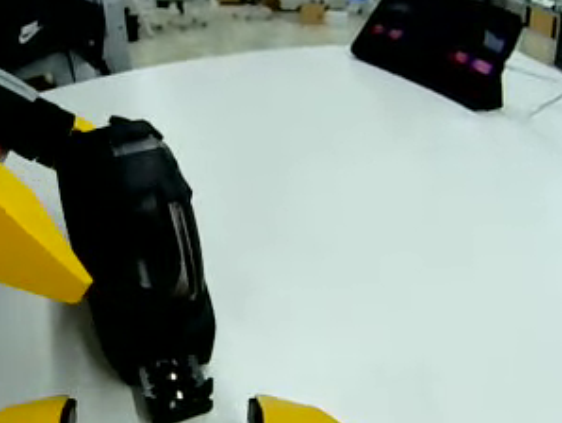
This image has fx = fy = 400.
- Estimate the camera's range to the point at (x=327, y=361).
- The camera is 17.2 cm from the point at (x=327, y=361).
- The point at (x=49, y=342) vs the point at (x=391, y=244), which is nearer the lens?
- The point at (x=49, y=342) is nearer the lens.
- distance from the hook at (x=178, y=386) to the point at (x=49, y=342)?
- Straight line: 7.4 cm.
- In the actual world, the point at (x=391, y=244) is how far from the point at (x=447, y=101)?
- It comes to 28.8 cm.
